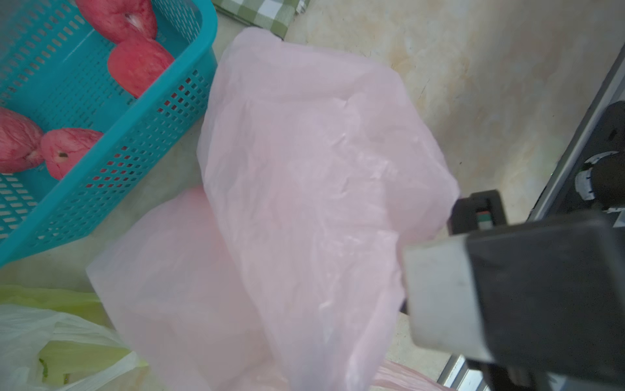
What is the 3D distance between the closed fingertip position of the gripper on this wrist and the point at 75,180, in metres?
0.250

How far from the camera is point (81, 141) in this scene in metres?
0.243

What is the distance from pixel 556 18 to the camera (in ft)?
0.982

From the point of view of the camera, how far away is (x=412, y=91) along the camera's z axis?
0.977 ft

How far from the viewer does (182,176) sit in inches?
11.54

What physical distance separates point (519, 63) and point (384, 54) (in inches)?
7.18

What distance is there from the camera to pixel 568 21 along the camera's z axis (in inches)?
11.77

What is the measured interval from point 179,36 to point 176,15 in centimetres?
4.7

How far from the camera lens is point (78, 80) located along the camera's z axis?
0.302 meters

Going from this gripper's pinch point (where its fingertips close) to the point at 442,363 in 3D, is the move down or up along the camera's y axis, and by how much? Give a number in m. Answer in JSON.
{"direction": "down", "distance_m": 0.141}

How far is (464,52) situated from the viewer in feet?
0.981

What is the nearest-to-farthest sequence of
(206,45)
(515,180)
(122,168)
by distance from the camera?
(206,45)
(122,168)
(515,180)

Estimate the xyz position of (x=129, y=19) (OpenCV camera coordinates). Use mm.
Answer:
(-231, -213, 266)

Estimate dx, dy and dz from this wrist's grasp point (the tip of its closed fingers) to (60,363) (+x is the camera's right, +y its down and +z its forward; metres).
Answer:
(-0.283, 0.110, 0.143)

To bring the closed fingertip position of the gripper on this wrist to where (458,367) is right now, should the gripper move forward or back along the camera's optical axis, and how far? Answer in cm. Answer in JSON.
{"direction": "forward", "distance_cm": 18.6}

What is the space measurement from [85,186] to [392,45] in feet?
1.286

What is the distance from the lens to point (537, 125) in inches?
11.58

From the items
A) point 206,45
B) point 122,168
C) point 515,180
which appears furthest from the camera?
point 515,180

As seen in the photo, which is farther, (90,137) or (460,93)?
(460,93)

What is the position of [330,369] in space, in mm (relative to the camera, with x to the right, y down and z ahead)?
(4, 49, 70)

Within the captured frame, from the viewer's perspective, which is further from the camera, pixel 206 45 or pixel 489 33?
pixel 489 33

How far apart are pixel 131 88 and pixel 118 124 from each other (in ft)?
0.226

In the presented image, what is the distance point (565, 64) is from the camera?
0.297m

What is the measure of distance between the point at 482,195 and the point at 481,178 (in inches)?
9.24

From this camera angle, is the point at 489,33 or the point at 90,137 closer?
the point at 90,137

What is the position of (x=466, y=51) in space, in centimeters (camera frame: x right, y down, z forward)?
(20.2, -19.8, 29.9)

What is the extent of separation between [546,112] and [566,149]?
5.3cm
